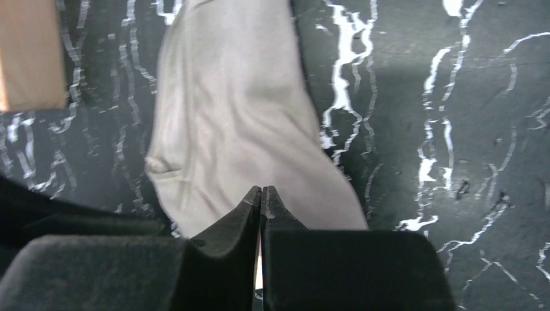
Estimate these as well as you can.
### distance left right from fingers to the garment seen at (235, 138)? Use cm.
Probably 2.1 cm to the left.

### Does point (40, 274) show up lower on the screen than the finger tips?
Yes.

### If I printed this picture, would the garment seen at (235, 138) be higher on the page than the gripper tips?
Yes.

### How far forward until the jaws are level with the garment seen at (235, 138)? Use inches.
Approximately 2.4 in.

